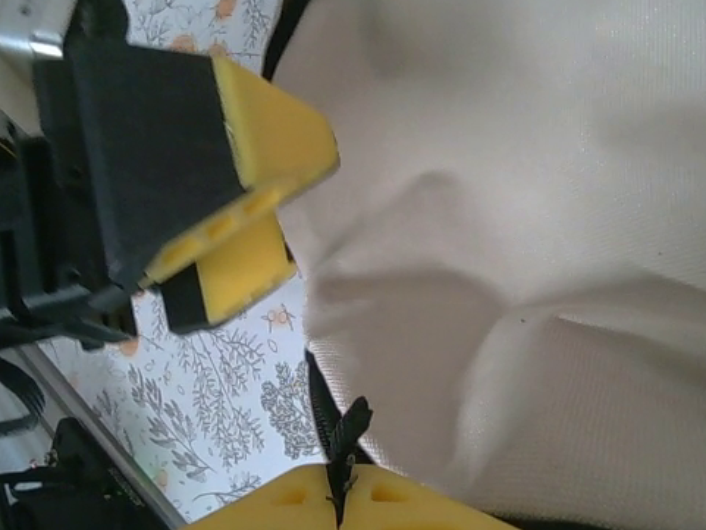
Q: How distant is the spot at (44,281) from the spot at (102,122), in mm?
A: Approx. 39 millimetres
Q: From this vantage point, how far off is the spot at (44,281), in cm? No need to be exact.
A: Approx. 13 centimetres
